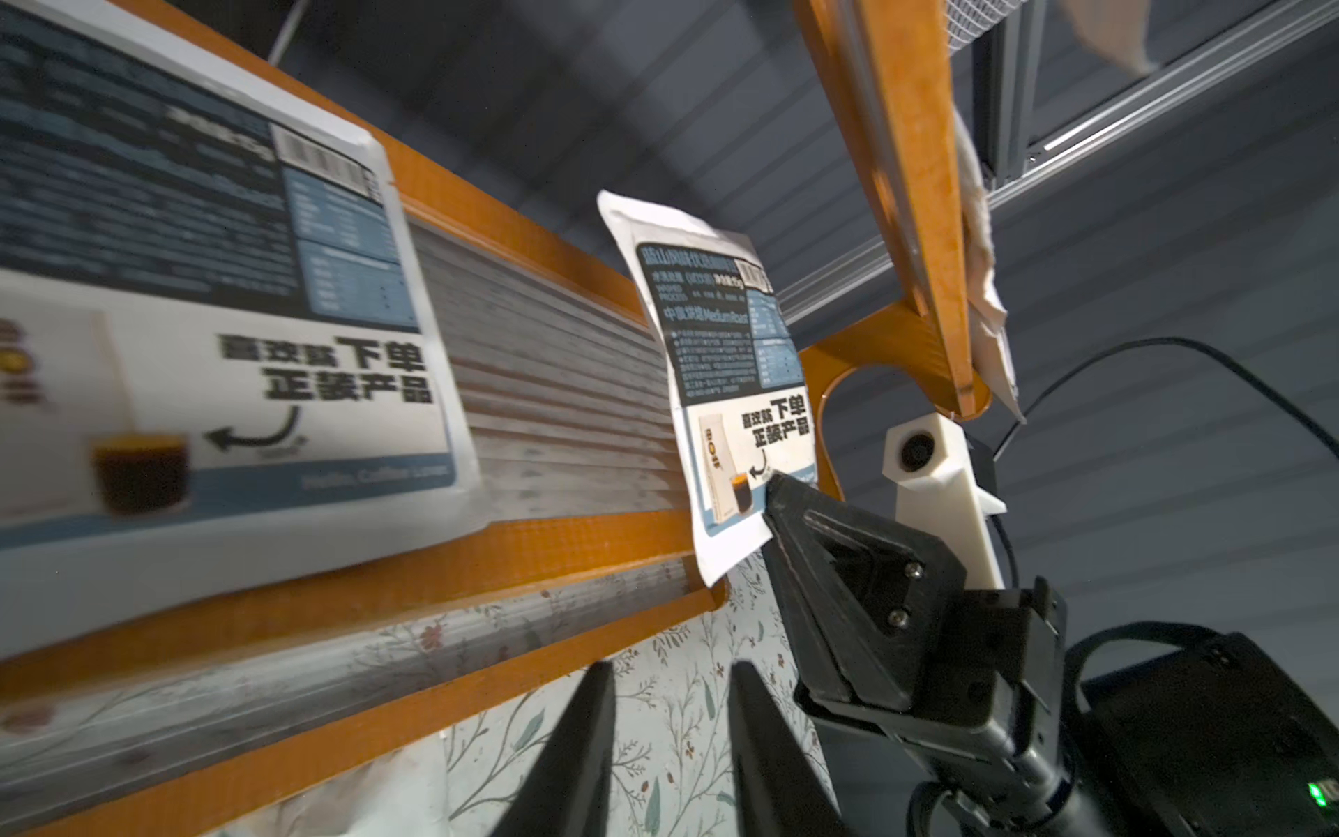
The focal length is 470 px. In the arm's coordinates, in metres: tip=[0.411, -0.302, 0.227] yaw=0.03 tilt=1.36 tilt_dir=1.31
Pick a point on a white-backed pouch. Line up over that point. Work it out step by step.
White-backed pouch: pixel (741, 416)
Where the gripper would land: (273, 774)
Offset right in the image ≈ 0.031 m
Offset up in the image ≈ 0.087 m
Image right, in the arm's axes = (cos(yaw), sin(yaw)) = (cos(0.03), sin(0.03)) = (1.000, 0.030)
Image up, in the arm's axes = (-sin(yaw), cos(yaw)) = (-0.030, 1.000)
Move = offset right × image right + offset up × image up = 0.031 × (1.000, 0.030) + 0.087 × (-0.030, 1.000) = (0.028, 0.088) m
Target = tip + move = (0.411, -0.302) + (0.028, 0.088) = (0.439, -0.214) m
Distance to move = √(0.028² + 0.088²) = 0.092 m
Lined up already (within 0.02 m)? 0.092 ≥ 0.02, so no
